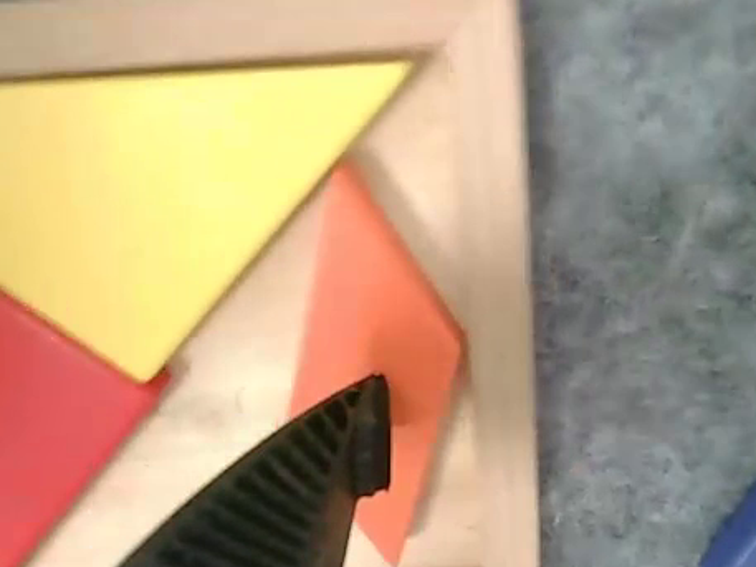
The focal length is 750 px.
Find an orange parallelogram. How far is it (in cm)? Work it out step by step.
Position in the image: (379, 324)
Endpoints: (298, 354), (457, 380)
Apparent span = sqrt((457 - 298)^2 + (380 - 354)^2) = 161 px
Physical span: about 2.8 cm
Distance from the camera = focal length * physical span / apparent span = 750 * 2.8 / 161 = 13.0 cm
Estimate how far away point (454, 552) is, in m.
0.150
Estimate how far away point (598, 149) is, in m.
0.121
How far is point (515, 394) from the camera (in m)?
0.131
